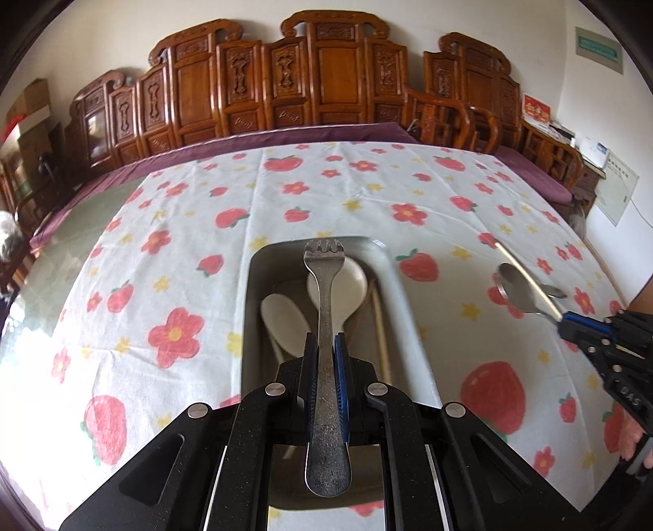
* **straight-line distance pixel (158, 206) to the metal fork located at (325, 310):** 43.5 cm.
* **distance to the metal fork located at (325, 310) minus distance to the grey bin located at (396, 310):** -6.0 cm.
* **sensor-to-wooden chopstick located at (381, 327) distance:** 22.2 cm.
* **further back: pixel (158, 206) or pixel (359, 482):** Pixel (158, 206).
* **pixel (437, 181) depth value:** 42.6 cm.
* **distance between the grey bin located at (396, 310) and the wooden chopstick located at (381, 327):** 3.1 cm.
